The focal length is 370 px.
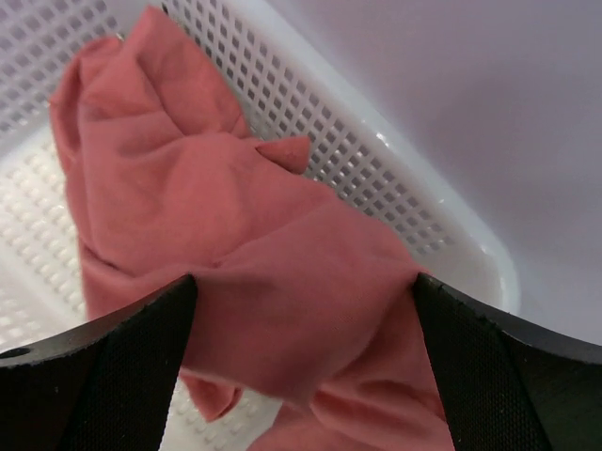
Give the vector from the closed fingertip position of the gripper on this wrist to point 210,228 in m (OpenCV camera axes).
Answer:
(-0.048, -0.019, 0.037)

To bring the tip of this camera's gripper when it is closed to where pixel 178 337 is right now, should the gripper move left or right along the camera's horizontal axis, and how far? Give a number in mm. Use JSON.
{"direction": "left", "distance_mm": 45}

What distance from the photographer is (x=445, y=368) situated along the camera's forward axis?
0.395ft

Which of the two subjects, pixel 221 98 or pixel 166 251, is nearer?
pixel 166 251

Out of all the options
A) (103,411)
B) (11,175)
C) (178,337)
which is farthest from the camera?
(11,175)

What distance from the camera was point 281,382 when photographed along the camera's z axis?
14.2 centimetres

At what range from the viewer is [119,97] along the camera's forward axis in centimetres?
21.0

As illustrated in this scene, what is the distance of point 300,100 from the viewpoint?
0.224 m

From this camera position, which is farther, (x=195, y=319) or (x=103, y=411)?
(x=195, y=319)

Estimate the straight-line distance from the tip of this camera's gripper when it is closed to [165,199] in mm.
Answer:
92

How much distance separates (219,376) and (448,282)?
0.503ft

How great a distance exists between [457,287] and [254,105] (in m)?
0.184

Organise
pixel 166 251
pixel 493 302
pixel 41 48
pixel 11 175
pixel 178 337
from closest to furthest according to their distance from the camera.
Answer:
pixel 178 337, pixel 166 251, pixel 493 302, pixel 41 48, pixel 11 175

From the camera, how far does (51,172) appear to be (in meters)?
0.274

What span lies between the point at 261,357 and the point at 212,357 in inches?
0.78

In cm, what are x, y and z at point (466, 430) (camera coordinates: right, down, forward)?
(4.5, 5.7, 10.5)

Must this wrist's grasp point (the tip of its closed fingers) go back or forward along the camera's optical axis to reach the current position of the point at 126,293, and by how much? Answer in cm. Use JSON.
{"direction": "forward", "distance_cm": 1.9}

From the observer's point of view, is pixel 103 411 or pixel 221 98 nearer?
pixel 103 411

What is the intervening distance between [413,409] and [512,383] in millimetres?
81

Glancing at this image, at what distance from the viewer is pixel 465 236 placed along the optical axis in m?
0.207

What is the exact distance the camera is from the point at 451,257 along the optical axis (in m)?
0.221

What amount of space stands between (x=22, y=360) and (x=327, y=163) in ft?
0.673

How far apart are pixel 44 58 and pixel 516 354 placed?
30.9 centimetres

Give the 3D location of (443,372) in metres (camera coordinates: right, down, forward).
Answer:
(0.045, 0.047, 0.122)

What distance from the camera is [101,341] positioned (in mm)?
84

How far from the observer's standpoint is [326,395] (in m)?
0.163

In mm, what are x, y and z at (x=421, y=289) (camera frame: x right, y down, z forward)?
(44, 23, 144)
